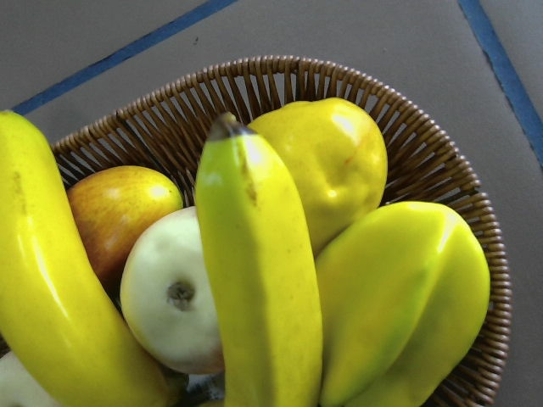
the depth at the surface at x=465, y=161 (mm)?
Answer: It's 177 mm away.
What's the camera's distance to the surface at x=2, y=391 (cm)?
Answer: It's about 18.2 cm away.
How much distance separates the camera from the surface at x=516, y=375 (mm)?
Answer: Looks like 202 mm.
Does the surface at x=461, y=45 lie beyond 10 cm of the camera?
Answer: Yes
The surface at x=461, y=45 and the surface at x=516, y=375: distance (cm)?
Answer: Best guess: 18.1 cm.
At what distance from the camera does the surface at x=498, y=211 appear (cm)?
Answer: It's roughly 21.2 cm from the lens.
